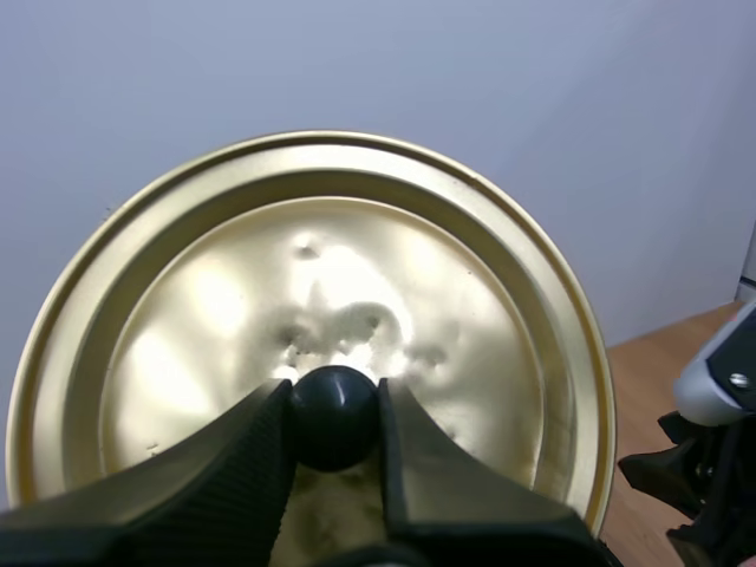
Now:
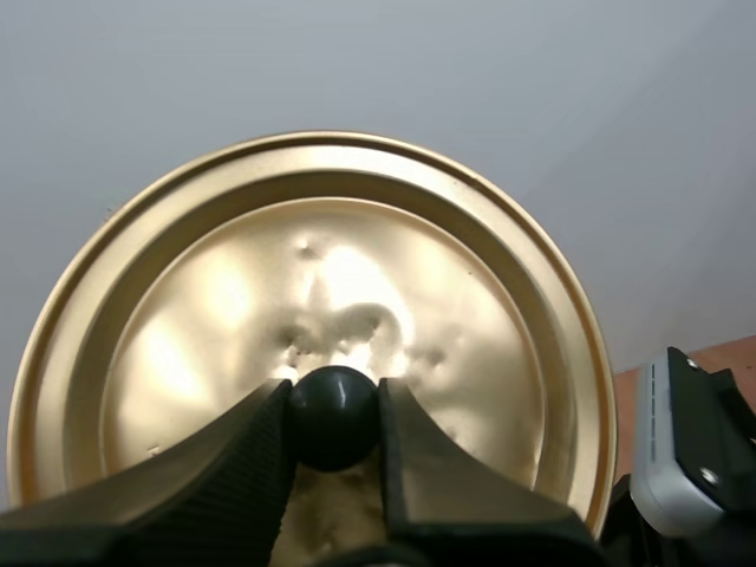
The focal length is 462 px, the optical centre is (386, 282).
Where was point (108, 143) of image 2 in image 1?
[66, 153]
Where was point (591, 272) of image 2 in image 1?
[566, 252]
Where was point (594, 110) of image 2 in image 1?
[558, 91]
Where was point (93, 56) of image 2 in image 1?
[42, 64]
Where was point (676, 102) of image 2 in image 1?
[637, 79]
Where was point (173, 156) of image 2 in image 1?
[135, 163]
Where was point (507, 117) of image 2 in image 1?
[471, 103]
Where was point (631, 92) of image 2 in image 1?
[593, 72]
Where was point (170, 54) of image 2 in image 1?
[123, 59]
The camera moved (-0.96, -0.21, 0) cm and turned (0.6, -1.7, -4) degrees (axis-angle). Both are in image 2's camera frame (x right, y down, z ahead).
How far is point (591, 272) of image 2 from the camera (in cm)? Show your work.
Match in image 1: (566, 252)
Lens distortion: small
Without the rotation = (566, 252) rotated by (-0.6, 1.7, 4) degrees = (583, 270)
Shift in x = 583 - 591 = -8 px, too small to triangulate
Depth: about 57.2 cm
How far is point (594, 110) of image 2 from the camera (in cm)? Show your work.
Match in image 1: (558, 91)
Lens distortion: small
Without the rotation = (558, 91) rotated by (-0.6, 1.7, 4) degrees = (586, 107)
Shift in x = 586 - 594 = -8 px, too small to triangulate
Depth: about 46.8 cm
